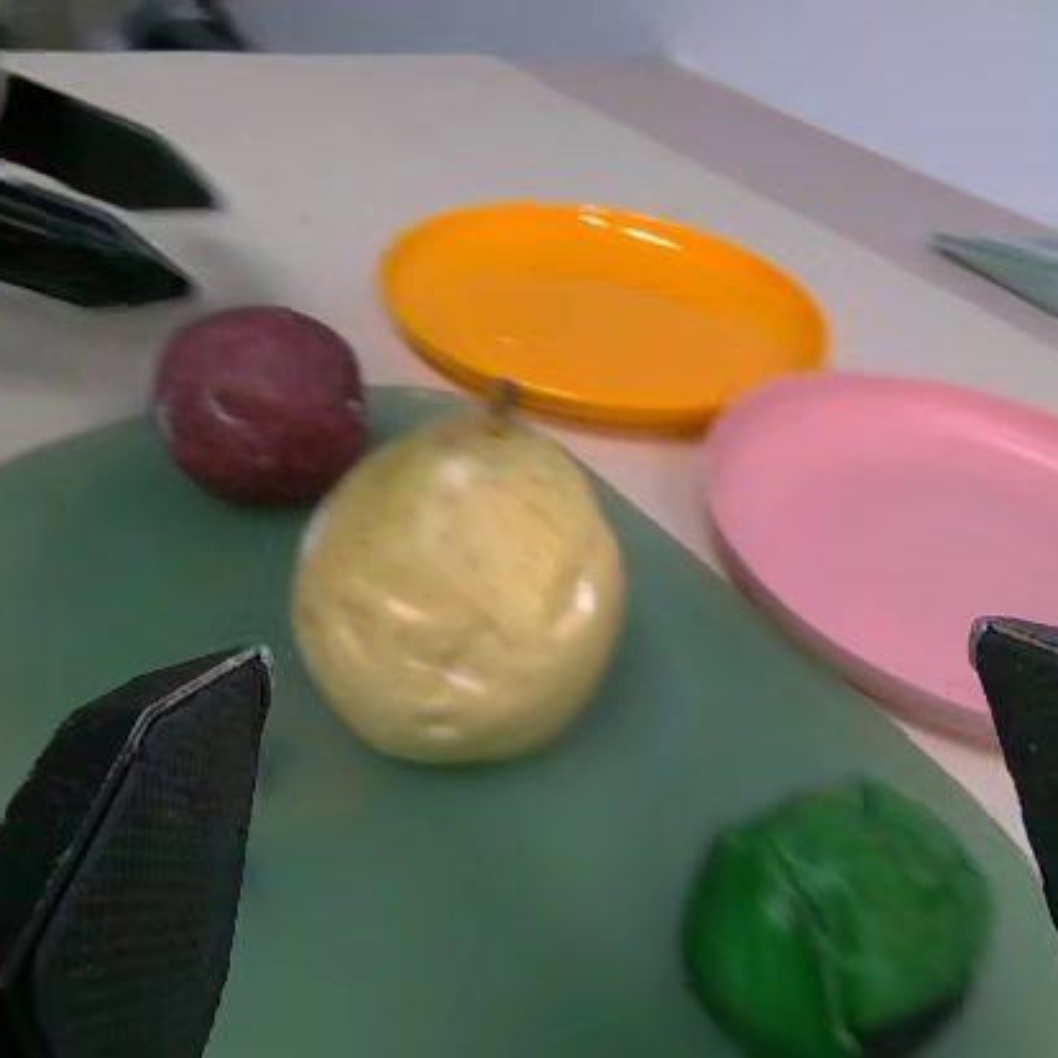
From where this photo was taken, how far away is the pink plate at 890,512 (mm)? 359 mm.
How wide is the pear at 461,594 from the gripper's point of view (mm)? 71 mm.
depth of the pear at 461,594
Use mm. 198 mm.
